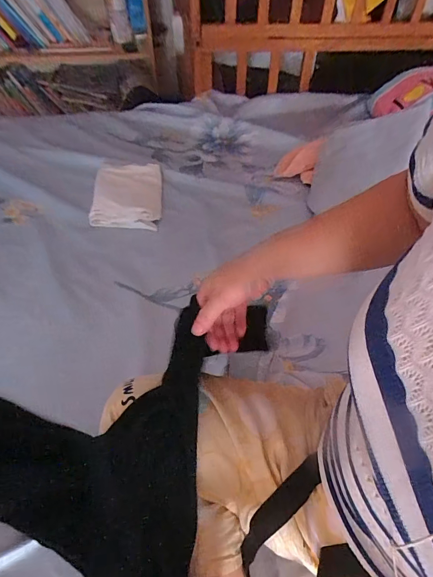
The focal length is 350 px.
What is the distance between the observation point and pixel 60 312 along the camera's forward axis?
2.406ft

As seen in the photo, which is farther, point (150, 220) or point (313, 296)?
point (150, 220)

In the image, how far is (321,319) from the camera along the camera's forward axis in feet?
2.24

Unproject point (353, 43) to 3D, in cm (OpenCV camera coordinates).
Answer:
(40.1, -66.1, 117.2)

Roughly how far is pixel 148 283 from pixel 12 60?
1.16 m

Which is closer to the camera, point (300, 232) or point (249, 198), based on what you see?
point (300, 232)

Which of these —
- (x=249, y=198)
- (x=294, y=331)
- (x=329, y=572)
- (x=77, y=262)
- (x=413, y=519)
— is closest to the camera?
(x=413, y=519)

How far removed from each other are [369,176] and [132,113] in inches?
28.15

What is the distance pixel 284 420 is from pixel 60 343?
470 mm

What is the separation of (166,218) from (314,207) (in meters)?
0.34

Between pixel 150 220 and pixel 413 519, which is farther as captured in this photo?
pixel 150 220

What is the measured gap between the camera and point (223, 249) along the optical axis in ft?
2.73

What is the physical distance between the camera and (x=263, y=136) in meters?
1.12

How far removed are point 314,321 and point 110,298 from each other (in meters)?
0.41

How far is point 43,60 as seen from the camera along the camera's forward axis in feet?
4.93

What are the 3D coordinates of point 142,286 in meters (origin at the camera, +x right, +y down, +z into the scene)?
(-0.149, 0.015, 0.760)

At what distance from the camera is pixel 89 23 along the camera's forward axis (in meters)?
1.41

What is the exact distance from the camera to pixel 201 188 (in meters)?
0.98

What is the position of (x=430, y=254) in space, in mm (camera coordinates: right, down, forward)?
(146, -18, 241)

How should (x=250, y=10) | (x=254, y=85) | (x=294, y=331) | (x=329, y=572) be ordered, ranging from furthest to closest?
(x=254, y=85) > (x=250, y=10) > (x=294, y=331) > (x=329, y=572)

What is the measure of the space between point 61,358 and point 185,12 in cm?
121.7

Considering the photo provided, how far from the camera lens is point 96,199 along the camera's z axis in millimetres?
888

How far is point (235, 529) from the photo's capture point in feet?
1.23
